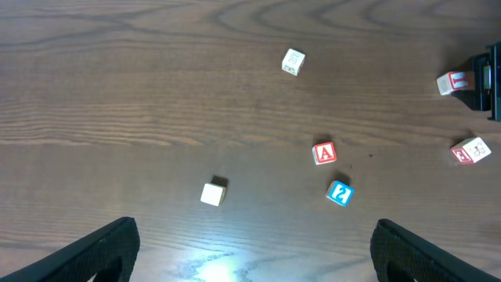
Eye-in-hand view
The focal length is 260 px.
would the numbered block at (340,192) be more than 22 mm across
(Y/N) -> Y.
the pale cube at (213,193) how wide
Give it in millimeters. Roughly is fine. Tell me briefly. -> That'd be about 35 mm.
Along the viewing direction, how far away is the numbered block at (340,192) in millimeters? Roughly is fine. Tell me briefly. -> Estimated at 395 mm.
